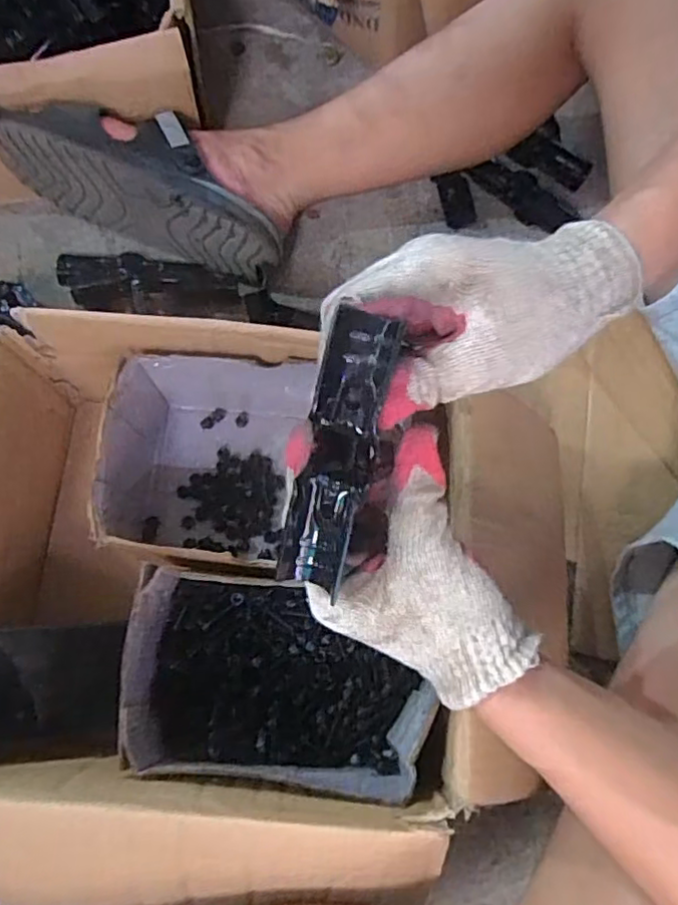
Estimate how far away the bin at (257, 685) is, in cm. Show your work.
Endpoints: (121, 668), (438, 704)
Physical size ≈ 21.3 cm
Size in pixels = √((438 - 121)² + (704 - 668)²) = 319 px
Focal length ≈ 620 px
Depth = focal length · physical size / size in pixels = 620 · 21.3 / 319 = 41.4 cm
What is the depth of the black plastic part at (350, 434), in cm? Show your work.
Endpoints: (378, 313), (317, 586)
Physical size ≈ 12.7 cm
Size in pixels = √((378 - 317)² + (586 - 313)²) = 280 px
Depth = focal length · physical size / size in pixels = 620 · 12.7 / 280 = 28.1 cm
